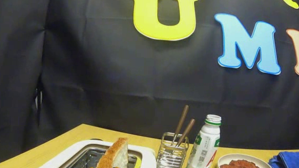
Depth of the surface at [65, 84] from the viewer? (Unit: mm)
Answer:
About 701 mm.
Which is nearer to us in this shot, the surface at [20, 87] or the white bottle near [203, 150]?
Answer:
Closer: the white bottle near [203, 150]
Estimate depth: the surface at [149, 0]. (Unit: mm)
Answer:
Roughly 687 mm.
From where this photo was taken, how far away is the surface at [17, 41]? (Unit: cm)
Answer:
Around 51.3 cm.
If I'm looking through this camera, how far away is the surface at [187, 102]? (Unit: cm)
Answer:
Estimated at 67.0 cm.
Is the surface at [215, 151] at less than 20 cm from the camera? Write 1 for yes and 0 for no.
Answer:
0
